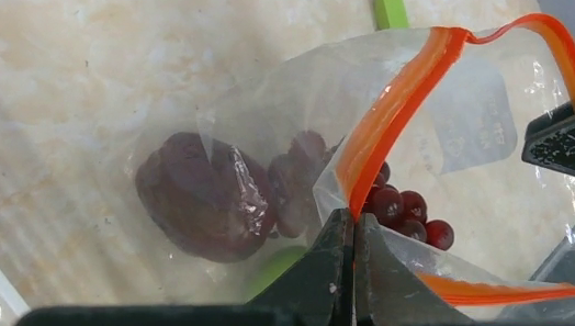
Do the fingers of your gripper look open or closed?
Closed or nearly closed
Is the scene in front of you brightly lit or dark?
Brightly lit
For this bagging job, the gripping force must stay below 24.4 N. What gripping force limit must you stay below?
24.4 N
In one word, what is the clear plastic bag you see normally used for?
Storage
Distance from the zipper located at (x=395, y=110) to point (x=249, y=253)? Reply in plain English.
~0.220 meters
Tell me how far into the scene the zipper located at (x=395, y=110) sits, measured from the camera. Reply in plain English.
It's 0.149 meters away.
